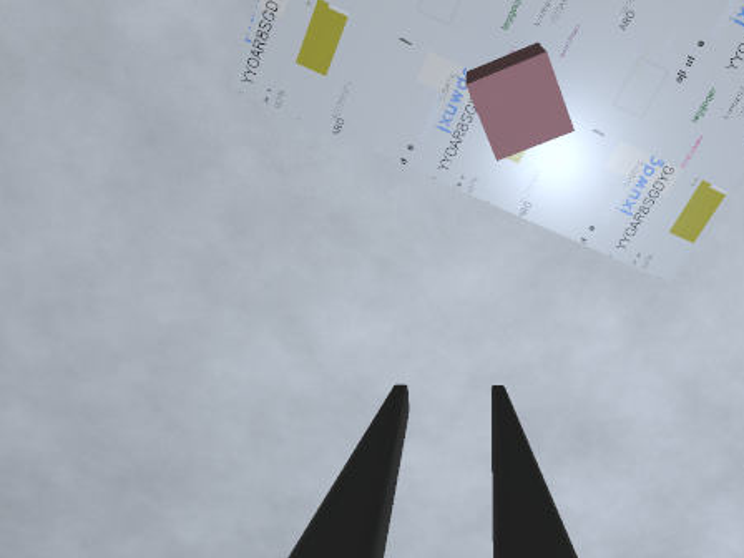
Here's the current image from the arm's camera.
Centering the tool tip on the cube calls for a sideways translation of 1.9 centimetres to the right.
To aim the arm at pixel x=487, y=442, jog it 1.2 centimetres to the right and 13.3 centimetres down.
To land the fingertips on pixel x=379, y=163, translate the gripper 3.8 centimetres to the left, 2.4 centimetres up and 13.0 centimetres forward.
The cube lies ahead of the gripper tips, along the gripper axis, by 6.9 centimetres.
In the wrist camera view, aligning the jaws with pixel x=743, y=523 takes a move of 15.8 centimetres to the right and 19.0 centimetres down.
